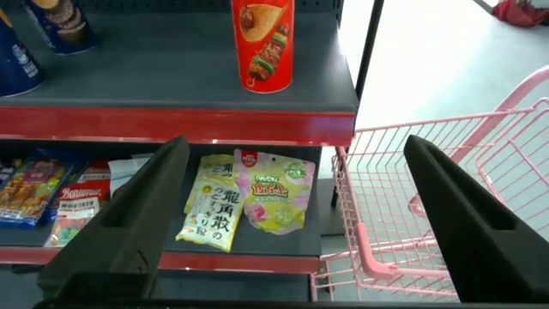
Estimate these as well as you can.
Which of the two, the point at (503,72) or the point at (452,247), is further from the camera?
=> the point at (503,72)
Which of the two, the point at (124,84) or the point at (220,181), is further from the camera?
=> the point at (220,181)
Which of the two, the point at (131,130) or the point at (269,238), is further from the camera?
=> the point at (269,238)
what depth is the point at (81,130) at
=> 34.5 cm
